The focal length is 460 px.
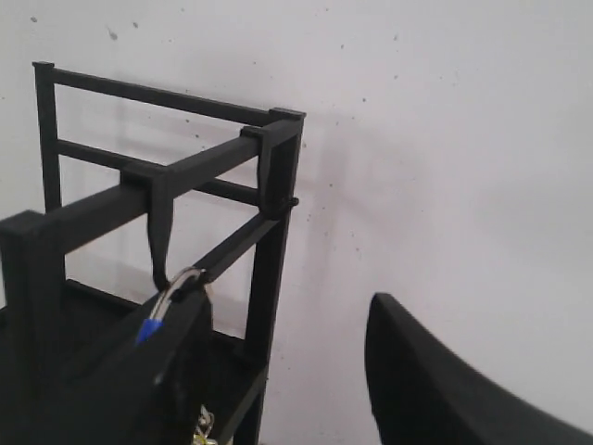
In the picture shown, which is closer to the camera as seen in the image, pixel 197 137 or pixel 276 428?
pixel 197 137

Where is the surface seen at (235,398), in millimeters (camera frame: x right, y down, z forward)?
(-44, 144, 341)

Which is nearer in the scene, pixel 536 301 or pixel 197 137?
pixel 536 301

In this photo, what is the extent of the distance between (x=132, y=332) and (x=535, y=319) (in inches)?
12.41

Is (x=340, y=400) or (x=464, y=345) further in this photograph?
(x=340, y=400)

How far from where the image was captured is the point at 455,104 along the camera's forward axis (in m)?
0.332

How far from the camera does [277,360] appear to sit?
1.553 ft

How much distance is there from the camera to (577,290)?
34.6cm

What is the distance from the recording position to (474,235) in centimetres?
35.6

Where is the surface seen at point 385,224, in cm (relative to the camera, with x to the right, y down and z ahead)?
(7.6, 1.7, 38.0)

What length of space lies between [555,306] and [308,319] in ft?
0.685

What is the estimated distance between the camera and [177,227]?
456 mm

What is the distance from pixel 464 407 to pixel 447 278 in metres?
0.322

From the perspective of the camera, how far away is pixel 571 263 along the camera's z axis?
340 mm

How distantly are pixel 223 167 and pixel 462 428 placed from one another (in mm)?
169

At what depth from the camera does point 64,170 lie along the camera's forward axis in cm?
49.3

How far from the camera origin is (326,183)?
388 mm
